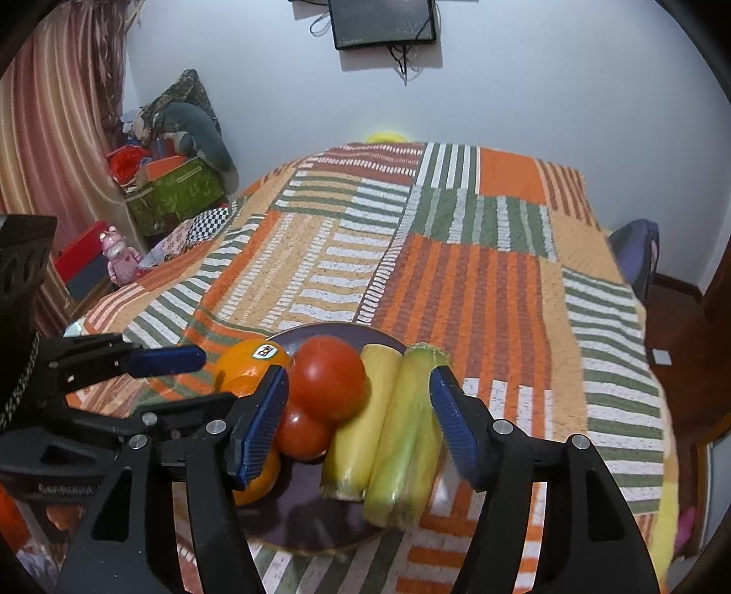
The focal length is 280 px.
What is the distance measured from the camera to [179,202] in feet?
3.832

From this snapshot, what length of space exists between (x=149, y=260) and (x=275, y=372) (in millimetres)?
1011

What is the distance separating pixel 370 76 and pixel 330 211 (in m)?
0.939

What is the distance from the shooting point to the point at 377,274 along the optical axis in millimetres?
310

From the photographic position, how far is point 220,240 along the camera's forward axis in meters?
0.457

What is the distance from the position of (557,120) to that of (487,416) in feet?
4.148

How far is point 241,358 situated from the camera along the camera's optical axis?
192 mm

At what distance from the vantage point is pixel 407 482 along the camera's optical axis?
4.65 inches

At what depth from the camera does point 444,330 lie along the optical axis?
25.1 cm

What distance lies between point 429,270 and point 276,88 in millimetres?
1275

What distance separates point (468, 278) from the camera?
29.2cm

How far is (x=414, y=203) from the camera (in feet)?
1.277

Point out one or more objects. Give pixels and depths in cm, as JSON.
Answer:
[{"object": "tomato", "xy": [328, 377], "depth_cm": 15.5}]

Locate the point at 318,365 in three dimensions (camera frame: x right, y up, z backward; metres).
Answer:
(-0.022, -0.035, -0.157)

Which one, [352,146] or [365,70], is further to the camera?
[365,70]

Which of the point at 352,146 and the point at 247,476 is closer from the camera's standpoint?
the point at 247,476

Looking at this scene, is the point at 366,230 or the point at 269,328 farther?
the point at 366,230

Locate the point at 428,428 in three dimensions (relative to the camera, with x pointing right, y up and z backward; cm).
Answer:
(3.8, -6.7, -13.8)
